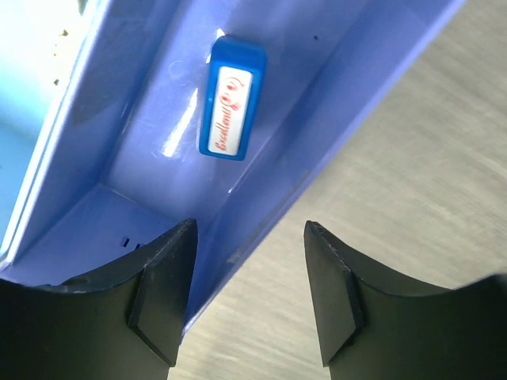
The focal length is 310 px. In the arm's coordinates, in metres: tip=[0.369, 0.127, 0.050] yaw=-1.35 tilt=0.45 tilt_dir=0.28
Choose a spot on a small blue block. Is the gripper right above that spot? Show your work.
Small blue block: pixel (238, 62)
Going straight down, the gripper lands at: (248, 227)
Offset right in the image ~ -0.004 m
Offset up in the image ~ 0.073 m
Image right, in the arm's axes = (cos(yaw), sin(yaw)) = (cos(-1.35), sin(-1.35)) = (0.219, -0.976)
Image up, in the arm's axes = (-sin(yaw), cos(yaw)) = (0.976, 0.219)
Move = offset right * image right + offset up * image up = -0.004 * (0.219, -0.976) + 0.073 * (0.976, 0.219) = (0.070, 0.020) m
Goal = tip + move = (0.369, 0.127) + (0.070, 0.020) = (0.439, 0.147) m
Distance to move = sqrt(0.070**2 + 0.020**2) = 0.073 m
Lined up (within 0.02 m)? 0.073 >= 0.02, so no
